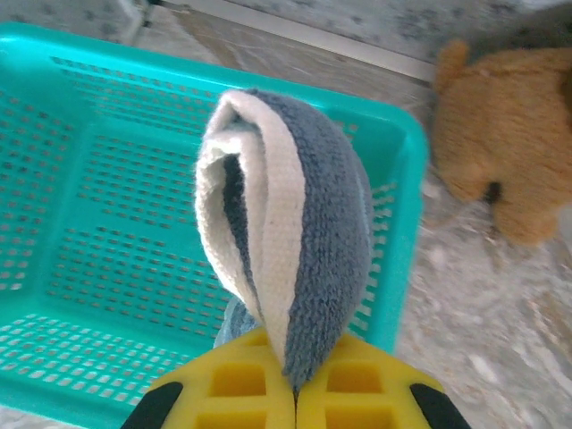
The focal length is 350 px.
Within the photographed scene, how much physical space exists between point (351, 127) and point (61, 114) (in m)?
0.267

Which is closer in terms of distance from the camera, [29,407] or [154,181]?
[29,407]

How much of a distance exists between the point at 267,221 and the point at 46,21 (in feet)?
1.264

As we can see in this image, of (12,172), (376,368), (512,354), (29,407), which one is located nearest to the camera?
(376,368)

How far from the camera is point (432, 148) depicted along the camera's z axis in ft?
1.153

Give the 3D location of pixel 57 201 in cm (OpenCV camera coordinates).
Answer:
(-23.1, -1.3, 34.4)

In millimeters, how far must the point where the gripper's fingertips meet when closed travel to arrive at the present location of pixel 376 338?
157

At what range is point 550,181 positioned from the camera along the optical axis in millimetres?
256

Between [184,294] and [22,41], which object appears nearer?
[22,41]

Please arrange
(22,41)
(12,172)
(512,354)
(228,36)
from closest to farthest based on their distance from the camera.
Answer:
(22,41)
(12,172)
(512,354)
(228,36)

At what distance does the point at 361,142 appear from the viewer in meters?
0.280

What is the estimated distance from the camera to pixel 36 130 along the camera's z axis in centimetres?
30.9

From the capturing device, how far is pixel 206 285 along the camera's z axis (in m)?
0.338

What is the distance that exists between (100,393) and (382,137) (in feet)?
0.901

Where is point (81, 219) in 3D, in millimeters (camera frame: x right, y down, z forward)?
(-208, 4, 348)

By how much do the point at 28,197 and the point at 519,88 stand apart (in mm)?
420

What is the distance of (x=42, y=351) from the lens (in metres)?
0.276

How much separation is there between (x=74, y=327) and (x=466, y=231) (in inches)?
15.14

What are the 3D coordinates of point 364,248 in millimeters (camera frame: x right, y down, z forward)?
(17, 8, 79)

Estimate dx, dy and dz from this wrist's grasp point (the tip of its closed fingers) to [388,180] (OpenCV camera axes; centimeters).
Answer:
(7.4, -6.1, 17.7)

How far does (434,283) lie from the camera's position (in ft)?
1.112

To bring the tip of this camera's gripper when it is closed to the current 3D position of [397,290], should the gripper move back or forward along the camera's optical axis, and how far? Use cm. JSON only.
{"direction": "forward", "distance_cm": 14.3}

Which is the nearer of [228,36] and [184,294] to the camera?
[184,294]

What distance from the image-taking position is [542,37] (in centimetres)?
30.2

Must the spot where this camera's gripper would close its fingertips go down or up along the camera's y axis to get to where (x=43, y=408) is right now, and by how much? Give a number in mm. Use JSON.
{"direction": "down", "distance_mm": 92}

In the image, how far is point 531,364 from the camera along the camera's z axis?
32.8 centimetres

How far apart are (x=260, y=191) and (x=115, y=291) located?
12.87 inches
